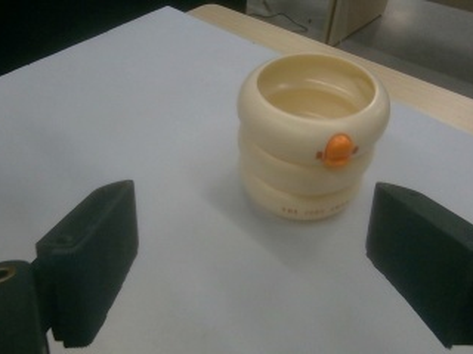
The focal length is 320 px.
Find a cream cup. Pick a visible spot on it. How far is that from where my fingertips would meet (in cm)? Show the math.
Where the fingertips would meet: pixel (248, 195), depth ≈ 11.2 cm
Cream cup: pixel (312, 136), depth ≈ 19.4 cm
Ahead = object depth − fingertip depth = 19.4 − 11.2 = 8.2 cm
Right of the fingertips ≈ 4.5 cm
Down from the fingertips ≈ -3.1 cm
Straight-line distance = √(ahead² + right² + down²) = √(8.2² + 4.5² + (-3.1)²) = 9.9 cm
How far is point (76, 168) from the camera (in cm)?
31.4
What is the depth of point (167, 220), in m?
0.272
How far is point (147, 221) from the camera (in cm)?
27.1
